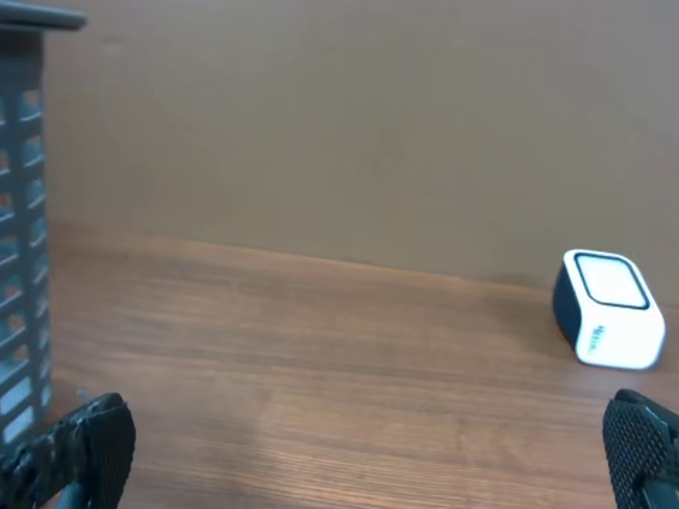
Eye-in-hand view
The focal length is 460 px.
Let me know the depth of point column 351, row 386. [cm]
42.3 cm or so.
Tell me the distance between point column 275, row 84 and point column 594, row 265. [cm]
Around 44.2 cm.
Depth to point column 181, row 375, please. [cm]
About 41.9 cm.
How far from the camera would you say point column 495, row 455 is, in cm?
Estimated at 35.8 cm.
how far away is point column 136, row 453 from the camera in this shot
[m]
Point column 136, row 453 sits about 0.340 m away.
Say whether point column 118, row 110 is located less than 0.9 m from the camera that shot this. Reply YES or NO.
YES.
